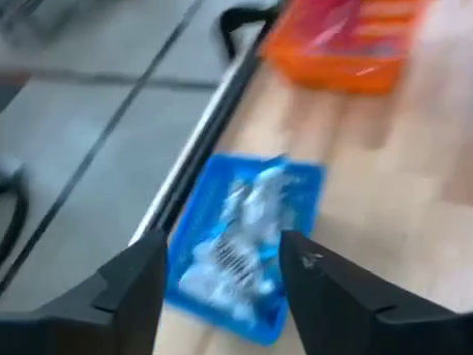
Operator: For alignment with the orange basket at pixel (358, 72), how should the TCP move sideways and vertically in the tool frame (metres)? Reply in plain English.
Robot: Approximately 0.163m right and 0.050m up.
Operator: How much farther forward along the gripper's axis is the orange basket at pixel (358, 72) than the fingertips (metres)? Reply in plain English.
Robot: The orange basket at pixel (358, 72): 0.284m.
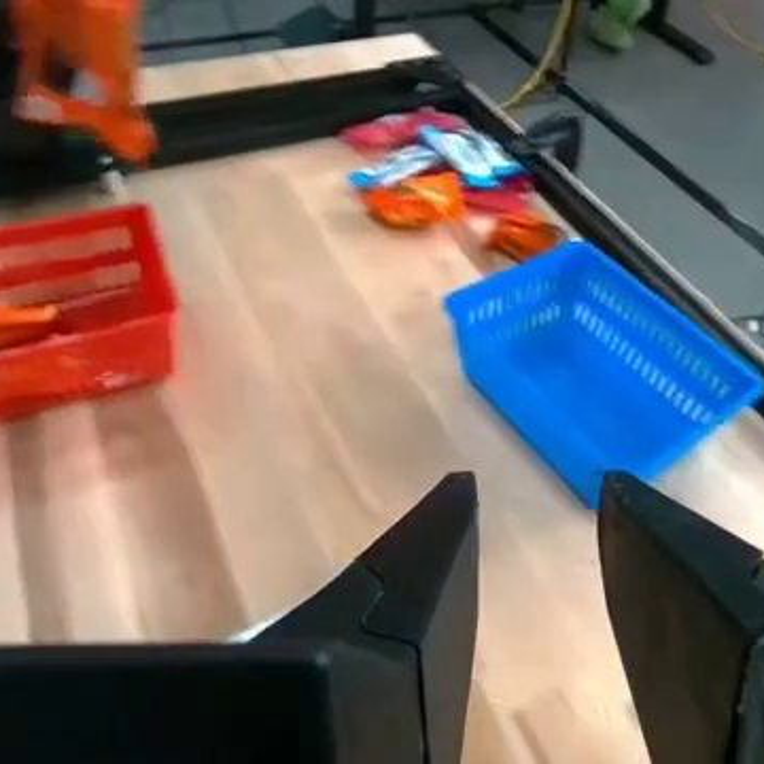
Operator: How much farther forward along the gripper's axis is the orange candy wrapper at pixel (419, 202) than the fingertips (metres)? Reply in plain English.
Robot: The orange candy wrapper at pixel (419, 202): 0.443m.
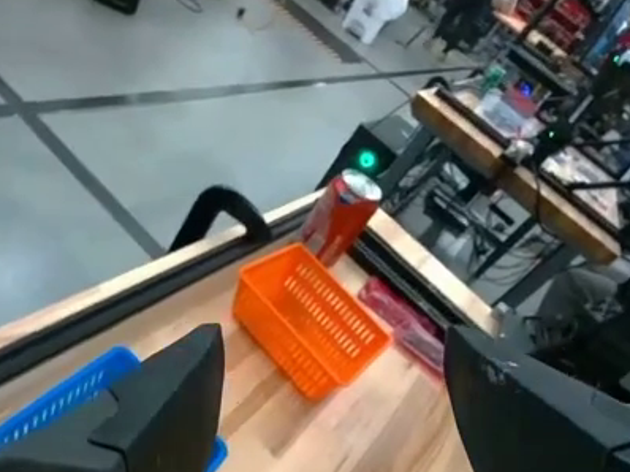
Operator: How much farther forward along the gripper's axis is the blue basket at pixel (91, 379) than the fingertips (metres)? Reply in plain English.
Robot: The blue basket: 0.213m.
